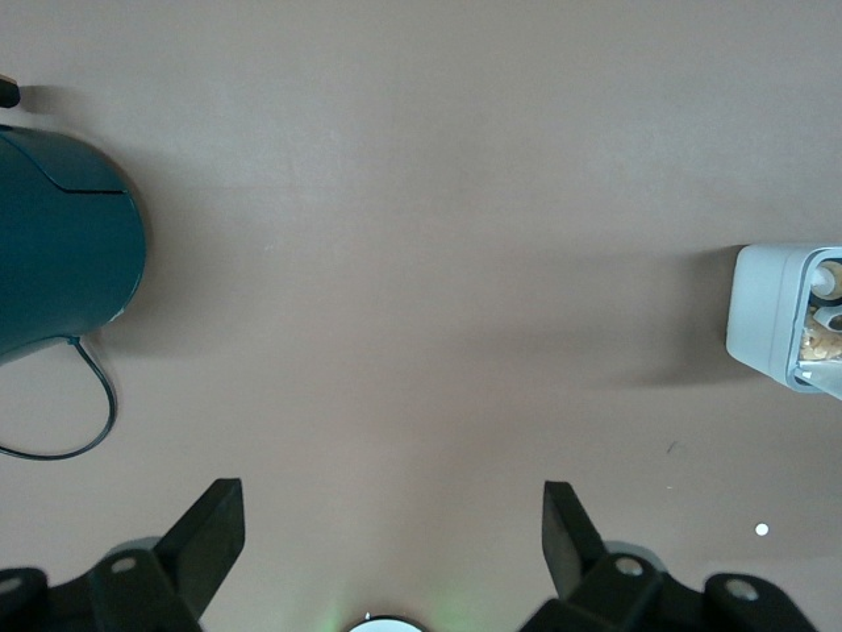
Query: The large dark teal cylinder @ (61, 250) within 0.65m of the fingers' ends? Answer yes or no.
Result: yes
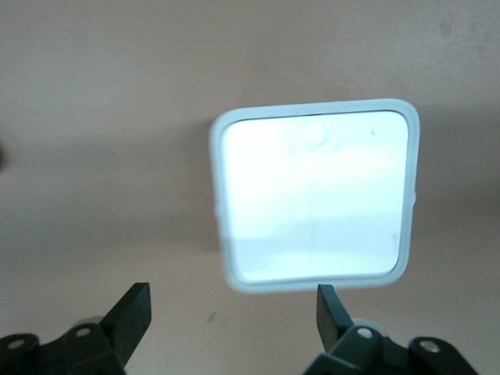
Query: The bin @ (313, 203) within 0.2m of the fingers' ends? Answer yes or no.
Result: yes
